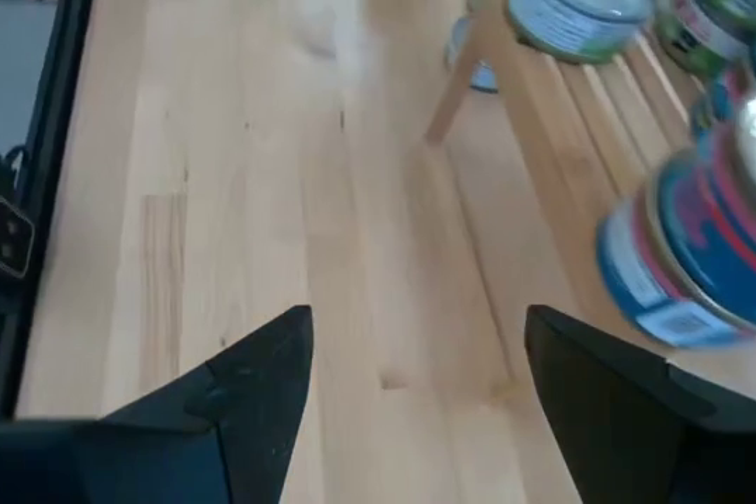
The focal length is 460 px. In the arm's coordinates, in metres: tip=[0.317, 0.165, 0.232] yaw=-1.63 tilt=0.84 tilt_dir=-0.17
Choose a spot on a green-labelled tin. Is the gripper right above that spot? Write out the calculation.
Green-labelled tin: at (579, 28)
Going straight down, the gripper lands at: (352, 431)
Error right in the picture ≈ 0.109 m
Error up in the picture ≈ 0.197 m
Picture right, in the arm's axes = (cos(yaw), sin(yaw)) = (cos(-1.63), sin(-1.63)) = (-0.059, -0.998)
Picture up, in the arm's axes = (-sin(yaw), cos(yaw)) = (0.998, -0.059)
Move = error right * picture right + error up * picture up = 0.109 * (-0.059, -0.998) + 0.197 * (0.998, -0.059) = (0.190, -0.120) m
Goal = tip + move = (0.317, 0.165) + (0.190, -0.120) = (0.507, 0.045) m
Distance to move = sqrt(0.190^2 + (-0.120)^2) = 0.225 m
Lined up (within 0.02 m)? 0.225 >= 0.02, so no
